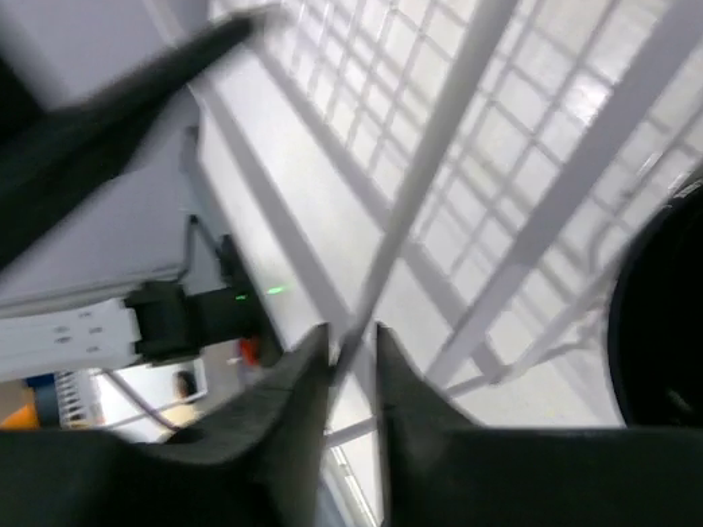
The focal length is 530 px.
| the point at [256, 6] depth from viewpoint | 48.0 cm |
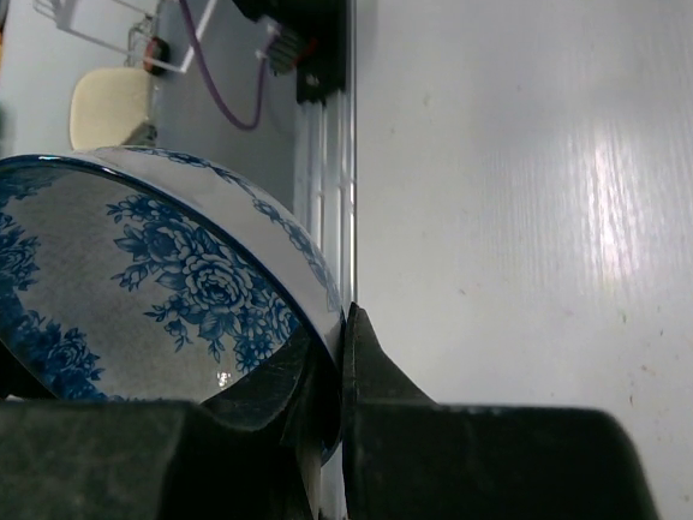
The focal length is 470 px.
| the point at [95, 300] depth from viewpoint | 16.5 cm |
